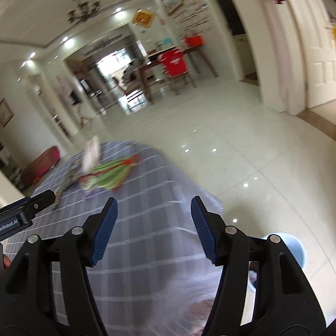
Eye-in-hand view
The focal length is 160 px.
Q: Give the depth of the green packaging at (111, 173) relative to the camera. Tell me briefly.
A: Somewhere near 263 mm.
Q: the depth at the spot at (86, 103)? Tell me briefly.
A: 3656 mm or so.
Q: closest to cam between the spot at (192, 83) and the spot at (102, 277)? Tell me briefly.
A: The spot at (102, 277), it seems.
Q: What is the depth value of the spot at (58, 100)? Tell me briefly.
A: 3018 mm.
Q: Distance from the spot at (192, 83) to the green packaging at (111, 173)? Tell me briefly.
A: Close to 2948 mm.
Q: Can you tell how far the spot at (224, 167) is from the camera? Answer in a sentence.
A: I'd say 1094 mm.
